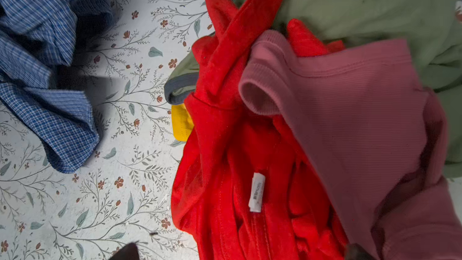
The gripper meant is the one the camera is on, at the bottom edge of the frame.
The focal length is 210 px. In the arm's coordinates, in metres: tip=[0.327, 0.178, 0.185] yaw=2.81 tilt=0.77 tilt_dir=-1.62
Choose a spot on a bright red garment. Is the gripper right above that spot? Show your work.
Bright red garment: at (260, 252)
Where the gripper would land: (264, 232)
Offset right in the picture ~ -0.004 m
Offset up in the picture ~ -0.014 m
Picture right, in the arm's axes = (cos(yaw), sin(yaw)) = (cos(2.81), sin(2.81)) = (-0.946, 0.326)
Picture up, in the arm's axes = (-sin(yaw), cos(yaw)) = (-0.326, -0.946)
Move = offset right * picture right + offset up * picture up = -0.004 * (-0.946, 0.326) + (-0.014) * (-0.326, -0.946) = (0.008, 0.012) m
Goal = tip + move = (0.327, 0.178) + (0.008, 0.012) = (0.335, 0.190) m
Length of the move = sqrt(0.008**2 + 0.012**2) = 0.014 m
Lined up (within 0.02 m)? 0.014 < 0.02, so yes
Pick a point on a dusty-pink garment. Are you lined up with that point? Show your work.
Dusty-pink garment: at (365, 119)
Where the gripper would land: (264, 232)
Offset right in the picture ~ 0.078 m
Offset up in the picture ~ 0.074 m
Picture right, in the arm's axes = (cos(yaw), sin(yaw)) = (cos(2.81), sin(2.81)) = (-0.946, 0.326)
Picture up, in the arm's axes = (-sin(yaw), cos(yaw)) = (-0.326, -0.946)
Move = offset right * picture right + offset up * picture up = 0.078 * (-0.946, 0.326) + 0.074 * (-0.326, -0.946) = (-0.098, -0.045) m
Goal = tip + move = (0.327, 0.178) + (-0.098, -0.045) = (0.229, 0.133) m
Length of the move = sqrt((-0.098)**2 + (-0.045)**2) = 0.108 m
Lined up (within 0.02 m)? 0.108 >= 0.02, so no
